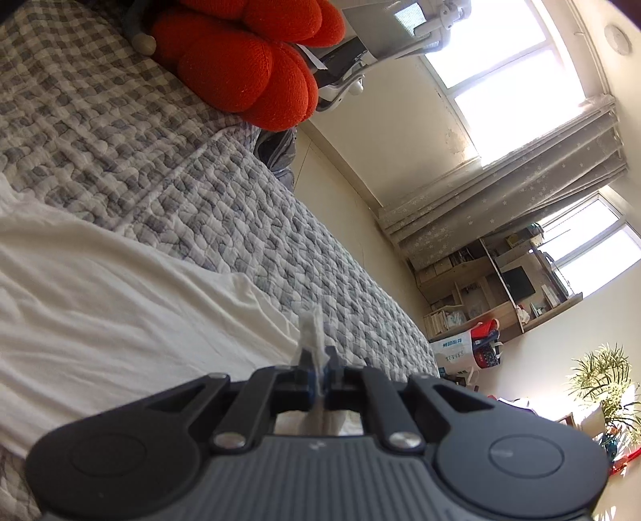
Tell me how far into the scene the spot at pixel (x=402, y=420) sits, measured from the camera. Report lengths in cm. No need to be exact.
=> 7
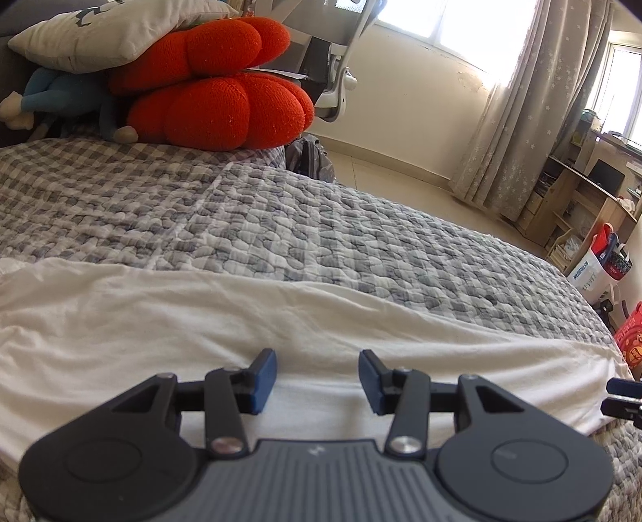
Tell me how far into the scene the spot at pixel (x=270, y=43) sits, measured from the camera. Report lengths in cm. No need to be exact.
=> 46
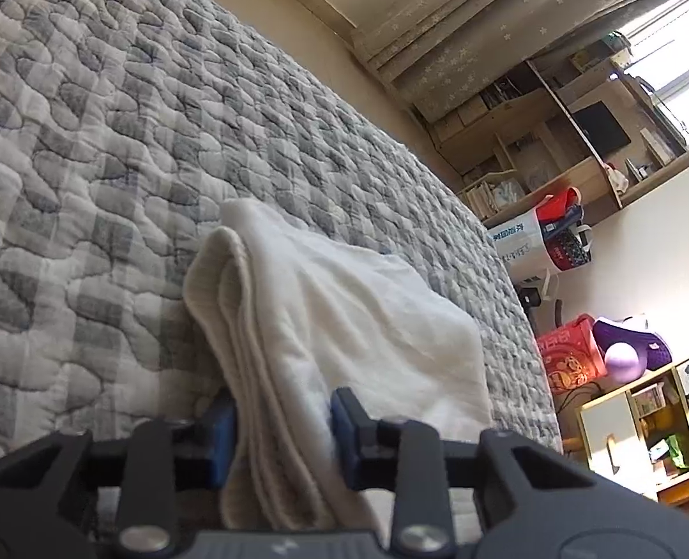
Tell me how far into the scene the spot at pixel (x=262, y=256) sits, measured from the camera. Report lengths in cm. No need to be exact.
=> 16
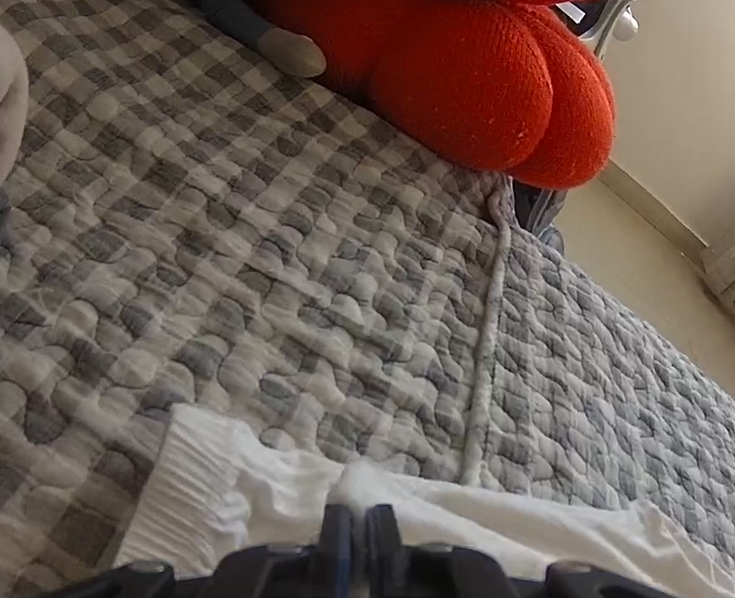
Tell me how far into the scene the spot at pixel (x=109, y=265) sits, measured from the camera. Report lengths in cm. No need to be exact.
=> 26
